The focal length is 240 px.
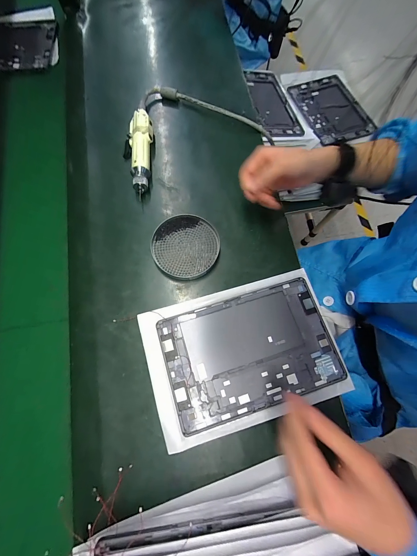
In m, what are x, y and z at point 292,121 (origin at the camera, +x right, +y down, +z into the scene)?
(0.230, -0.427, 0.645)

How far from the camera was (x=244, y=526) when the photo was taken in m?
0.264

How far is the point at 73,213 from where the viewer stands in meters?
0.426

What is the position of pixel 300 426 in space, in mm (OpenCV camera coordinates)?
(88, 142, 226)

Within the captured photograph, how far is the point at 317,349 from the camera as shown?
368mm

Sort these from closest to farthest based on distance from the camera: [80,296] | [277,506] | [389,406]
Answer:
1. [277,506]
2. [80,296]
3. [389,406]

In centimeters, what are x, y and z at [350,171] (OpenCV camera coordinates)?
(23.3, -17.5, 38.8)

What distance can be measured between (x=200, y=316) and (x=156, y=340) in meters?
0.077

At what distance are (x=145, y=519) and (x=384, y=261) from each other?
46.0 cm

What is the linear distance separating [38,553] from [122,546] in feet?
0.375

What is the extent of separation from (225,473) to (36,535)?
0.240m

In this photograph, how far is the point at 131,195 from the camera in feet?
1.459

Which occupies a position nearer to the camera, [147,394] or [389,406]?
[147,394]

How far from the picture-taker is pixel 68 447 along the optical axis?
1.059 ft

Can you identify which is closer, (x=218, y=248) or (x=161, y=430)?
(x=161, y=430)

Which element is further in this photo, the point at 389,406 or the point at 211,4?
the point at 211,4

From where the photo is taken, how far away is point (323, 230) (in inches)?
46.41

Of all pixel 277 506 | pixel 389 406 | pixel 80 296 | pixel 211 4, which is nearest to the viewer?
pixel 277 506

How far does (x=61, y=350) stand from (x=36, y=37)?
2.348 ft

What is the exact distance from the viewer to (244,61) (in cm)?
94.8

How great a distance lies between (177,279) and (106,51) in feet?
1.767

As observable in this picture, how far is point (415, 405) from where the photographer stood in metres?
0.299

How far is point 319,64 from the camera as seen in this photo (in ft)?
6.006
